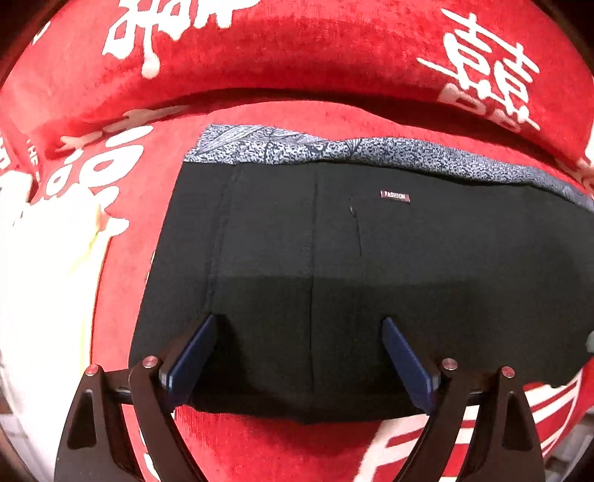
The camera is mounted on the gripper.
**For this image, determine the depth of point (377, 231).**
5.1 in

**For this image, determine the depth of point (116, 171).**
7.5 in

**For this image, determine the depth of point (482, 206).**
5.4 in

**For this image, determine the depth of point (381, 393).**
3.8 in

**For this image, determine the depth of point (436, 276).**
4.7 in

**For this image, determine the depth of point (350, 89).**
7.3 in

